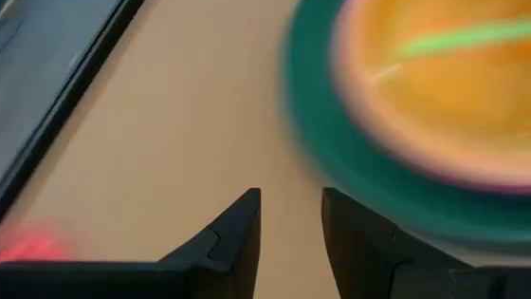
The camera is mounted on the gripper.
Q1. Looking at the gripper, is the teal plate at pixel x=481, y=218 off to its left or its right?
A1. right

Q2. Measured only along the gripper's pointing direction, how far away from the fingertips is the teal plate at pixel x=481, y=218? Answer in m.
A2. 0.045

